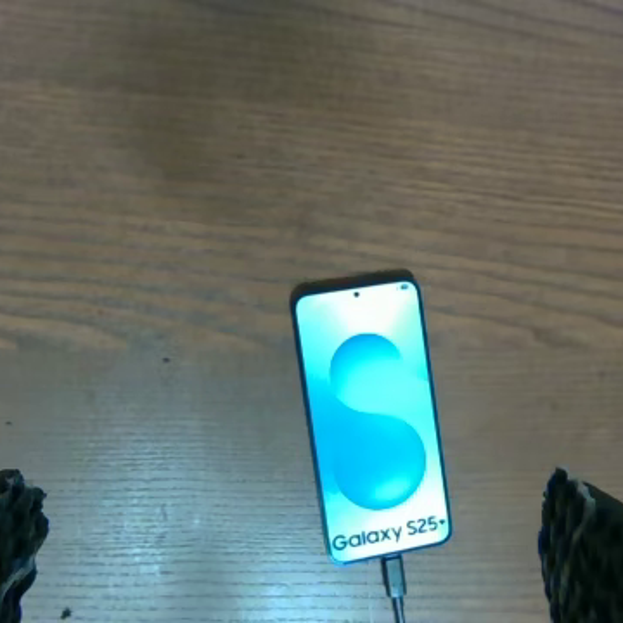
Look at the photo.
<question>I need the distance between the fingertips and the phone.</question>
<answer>22.8cm</answer>
